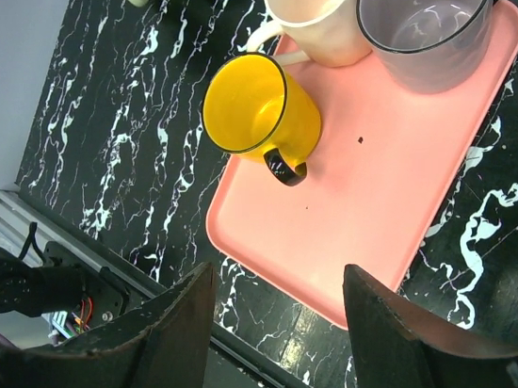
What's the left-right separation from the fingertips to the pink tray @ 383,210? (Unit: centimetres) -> 9.3 cm right, more or less.
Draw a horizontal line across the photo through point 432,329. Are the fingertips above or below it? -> In the photo, the fingertips are above point 432,329.
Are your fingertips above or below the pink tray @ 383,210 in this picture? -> In the picture, the fingertips are below the pink tray @ 383,210.
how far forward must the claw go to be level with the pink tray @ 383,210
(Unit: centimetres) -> About 14.3 cm along the axis.
